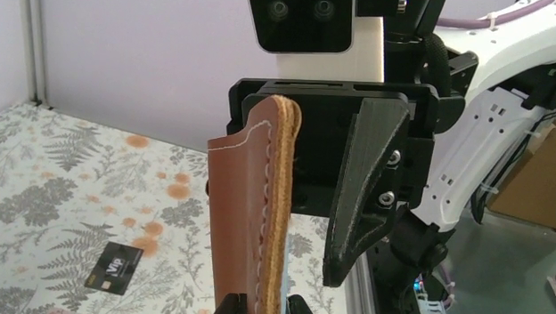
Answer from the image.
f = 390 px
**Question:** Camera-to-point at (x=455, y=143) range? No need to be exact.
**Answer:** Roughly 511 mm.

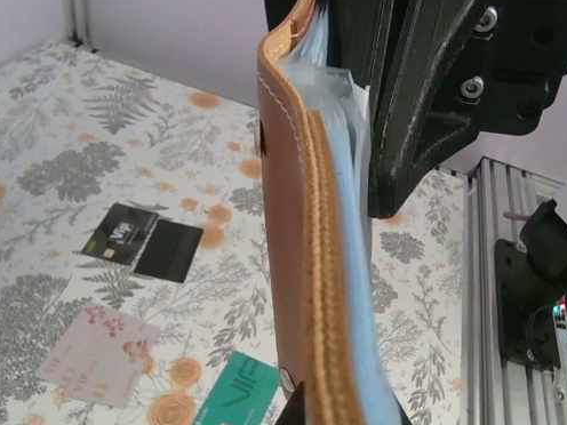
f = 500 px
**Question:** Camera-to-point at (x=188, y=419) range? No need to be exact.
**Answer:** Roughly 431 mm.

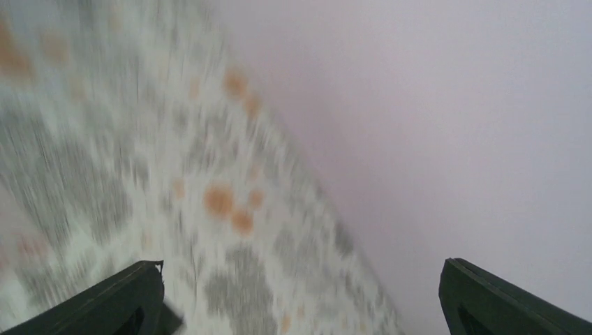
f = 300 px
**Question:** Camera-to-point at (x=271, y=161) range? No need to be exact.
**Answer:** Roughly 446 mm.

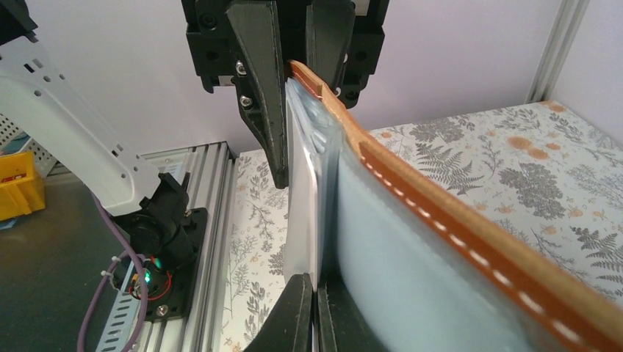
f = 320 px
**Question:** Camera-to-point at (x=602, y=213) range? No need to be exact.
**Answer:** Roughly 462 mm.

